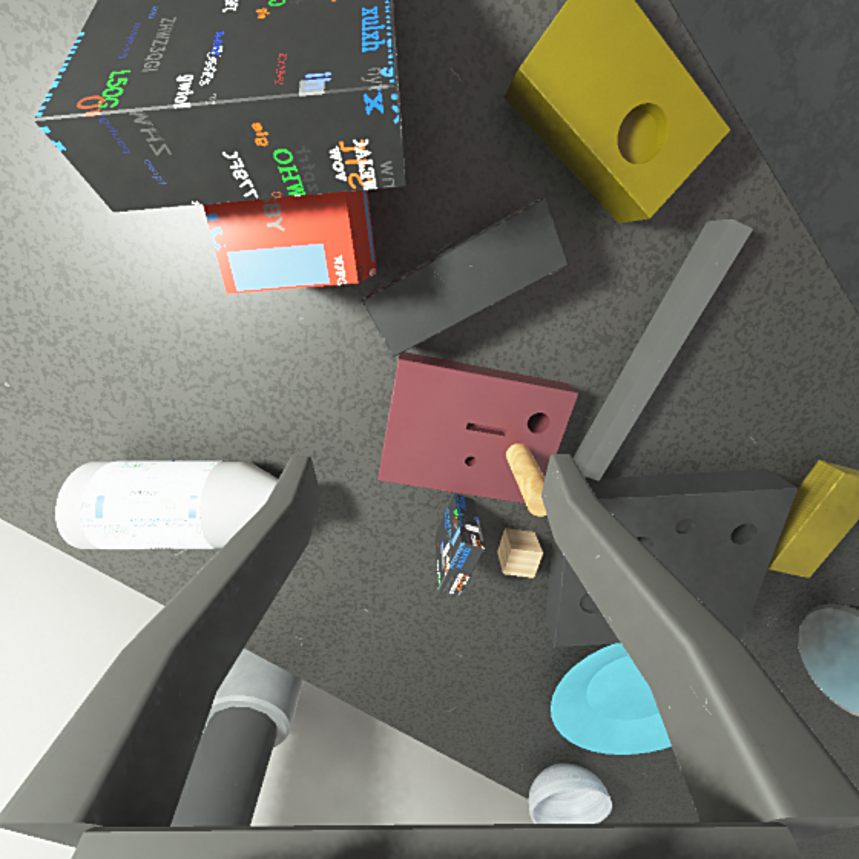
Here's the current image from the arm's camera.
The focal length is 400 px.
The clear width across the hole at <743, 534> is 1.9 cm.
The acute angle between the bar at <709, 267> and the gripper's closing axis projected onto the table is 69°.
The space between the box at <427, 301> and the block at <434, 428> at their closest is 0.6 cm.
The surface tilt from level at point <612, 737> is 16°.
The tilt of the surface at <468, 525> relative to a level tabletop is 90°.
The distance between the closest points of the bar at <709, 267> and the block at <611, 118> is 4.1 cm.
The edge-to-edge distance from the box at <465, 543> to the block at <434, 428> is 1.4 cm.
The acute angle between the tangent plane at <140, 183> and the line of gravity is 47°.
